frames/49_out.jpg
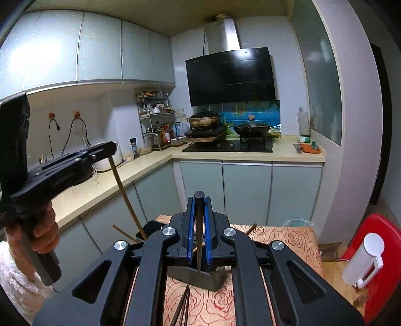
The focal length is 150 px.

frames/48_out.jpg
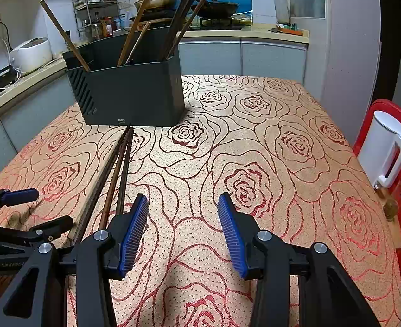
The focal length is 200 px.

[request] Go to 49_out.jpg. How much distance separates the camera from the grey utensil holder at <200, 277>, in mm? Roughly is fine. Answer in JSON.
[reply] {"answer_mm": 284}
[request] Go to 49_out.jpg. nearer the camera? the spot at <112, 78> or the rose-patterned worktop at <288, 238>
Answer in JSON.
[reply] {"answer": "rose-patterned worktop at <288, 238>"}
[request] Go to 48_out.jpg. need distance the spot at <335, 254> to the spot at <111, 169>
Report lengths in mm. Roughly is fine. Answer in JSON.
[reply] {"answer_mm": 289}
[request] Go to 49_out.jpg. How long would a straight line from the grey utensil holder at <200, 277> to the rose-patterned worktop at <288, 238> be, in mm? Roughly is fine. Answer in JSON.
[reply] {"answer_mm": 336}
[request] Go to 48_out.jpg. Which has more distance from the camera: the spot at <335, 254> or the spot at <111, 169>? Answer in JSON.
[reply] {"answer": "spot at <111, 169>"}
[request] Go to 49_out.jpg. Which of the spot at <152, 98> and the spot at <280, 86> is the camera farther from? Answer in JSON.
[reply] {"answer": "spot at <152, 98>"}
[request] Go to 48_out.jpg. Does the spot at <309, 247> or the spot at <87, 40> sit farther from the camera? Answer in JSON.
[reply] {"answer": "spot at <87, 40>"}
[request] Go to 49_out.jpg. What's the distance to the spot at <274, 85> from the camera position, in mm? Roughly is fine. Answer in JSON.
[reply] {"answer_mm": 1205}
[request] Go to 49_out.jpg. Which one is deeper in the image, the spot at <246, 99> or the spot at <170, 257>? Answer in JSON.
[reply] {"answer": "spot at <246, 99>"}
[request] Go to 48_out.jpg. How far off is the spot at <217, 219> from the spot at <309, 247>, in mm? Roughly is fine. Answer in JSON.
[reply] {"answer_mm": 99}
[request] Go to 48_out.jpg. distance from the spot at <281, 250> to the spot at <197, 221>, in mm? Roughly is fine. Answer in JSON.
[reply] {"answer_mm": 124}
